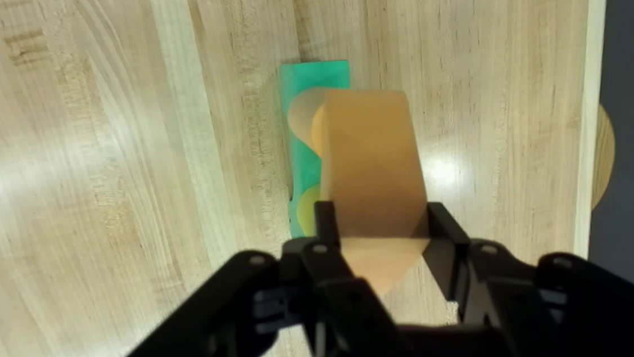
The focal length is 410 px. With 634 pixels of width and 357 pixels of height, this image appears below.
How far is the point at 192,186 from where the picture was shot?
0.347 m

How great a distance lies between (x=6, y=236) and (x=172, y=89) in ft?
0.589

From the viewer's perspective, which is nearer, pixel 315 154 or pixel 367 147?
pixel 367 147

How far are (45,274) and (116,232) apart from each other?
6.8cm

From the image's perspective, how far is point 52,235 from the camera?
0.332 metres

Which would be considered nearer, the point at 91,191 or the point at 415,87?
the point at 91,191

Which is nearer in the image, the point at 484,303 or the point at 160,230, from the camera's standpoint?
the point at 484,303

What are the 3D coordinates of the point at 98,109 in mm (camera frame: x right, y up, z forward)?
(-169, 53, 315)

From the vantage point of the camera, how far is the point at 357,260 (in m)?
0.166

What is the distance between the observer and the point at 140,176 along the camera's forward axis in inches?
13.22

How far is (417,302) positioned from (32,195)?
36.7 cm

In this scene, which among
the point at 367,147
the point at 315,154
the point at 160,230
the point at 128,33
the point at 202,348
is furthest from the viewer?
the point at 160,230

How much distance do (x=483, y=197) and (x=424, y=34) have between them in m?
0.169

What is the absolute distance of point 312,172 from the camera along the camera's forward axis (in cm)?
28.2

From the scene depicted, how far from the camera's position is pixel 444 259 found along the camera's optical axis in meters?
0.144

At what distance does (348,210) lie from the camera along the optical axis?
160 mm

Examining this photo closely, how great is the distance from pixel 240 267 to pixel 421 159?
0.302 metres

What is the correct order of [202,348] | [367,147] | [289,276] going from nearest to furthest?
[202,348], [289,276], [367,147]

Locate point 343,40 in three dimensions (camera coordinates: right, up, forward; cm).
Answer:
(2.1, 11.3, 34.1)

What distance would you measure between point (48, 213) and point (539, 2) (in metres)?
0.451

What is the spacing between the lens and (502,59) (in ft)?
1.233

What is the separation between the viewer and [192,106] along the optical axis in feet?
1.082

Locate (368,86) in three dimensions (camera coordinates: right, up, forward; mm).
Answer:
(44, 78, 354)
